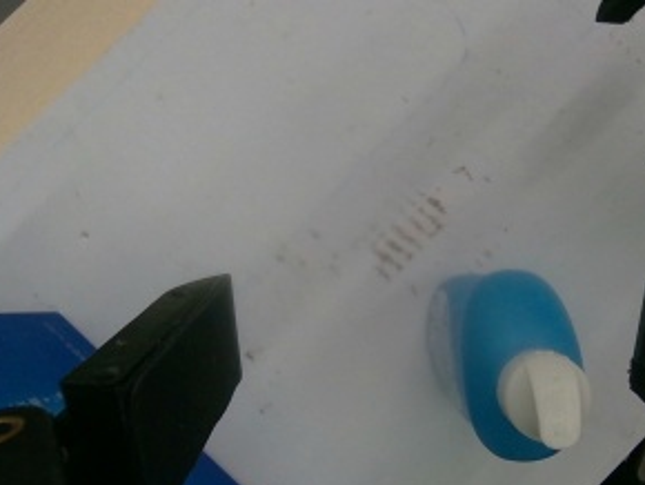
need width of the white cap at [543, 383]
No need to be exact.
3 centimeters.
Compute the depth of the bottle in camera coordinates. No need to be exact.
19 centimeters.
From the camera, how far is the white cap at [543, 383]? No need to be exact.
17 centimeters.
